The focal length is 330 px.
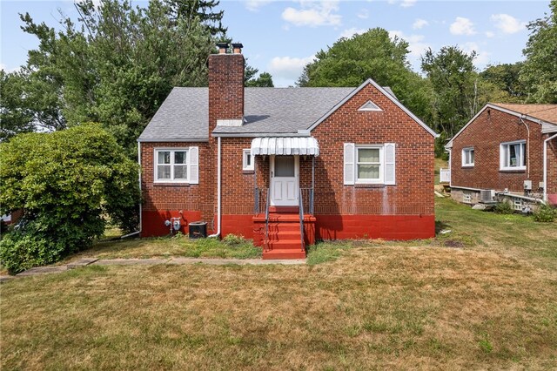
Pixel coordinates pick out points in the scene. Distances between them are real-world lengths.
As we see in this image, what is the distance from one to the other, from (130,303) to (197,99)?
12.4m

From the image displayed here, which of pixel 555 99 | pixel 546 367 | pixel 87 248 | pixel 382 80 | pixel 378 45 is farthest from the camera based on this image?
pixel 378 45

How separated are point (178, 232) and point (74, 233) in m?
3.84

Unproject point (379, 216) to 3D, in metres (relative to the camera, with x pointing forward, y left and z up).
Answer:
(12.54, -3.78, -1.16)

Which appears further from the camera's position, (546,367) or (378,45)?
(378,45)

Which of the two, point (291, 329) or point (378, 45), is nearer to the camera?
point (291, 329)

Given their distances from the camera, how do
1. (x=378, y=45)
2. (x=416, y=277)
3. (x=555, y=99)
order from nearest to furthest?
1. (x=416, y=277)
2. (x=555, y=99)
3. (x=378, y=45)

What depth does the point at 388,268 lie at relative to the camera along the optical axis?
9.02 m

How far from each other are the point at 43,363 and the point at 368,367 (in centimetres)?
480

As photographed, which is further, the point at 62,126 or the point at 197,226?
the point at 62,126

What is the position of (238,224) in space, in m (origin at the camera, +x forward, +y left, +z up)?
(12.86, 1.56, -1.49)

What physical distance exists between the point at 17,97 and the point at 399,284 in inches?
1767

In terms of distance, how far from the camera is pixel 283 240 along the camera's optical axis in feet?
35.9

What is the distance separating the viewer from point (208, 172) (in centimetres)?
1414

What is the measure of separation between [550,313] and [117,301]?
860cm

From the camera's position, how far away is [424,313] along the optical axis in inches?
253

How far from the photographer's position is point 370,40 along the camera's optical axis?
1626 inches

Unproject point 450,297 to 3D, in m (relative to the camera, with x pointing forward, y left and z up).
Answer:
(7.14, -3.68, -2.40)

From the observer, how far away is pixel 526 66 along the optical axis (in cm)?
3291

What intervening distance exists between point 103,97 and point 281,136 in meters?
16.5

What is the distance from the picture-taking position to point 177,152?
1446 cm

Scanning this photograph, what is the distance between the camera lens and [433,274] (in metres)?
8.52

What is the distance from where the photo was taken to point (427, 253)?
412 inches
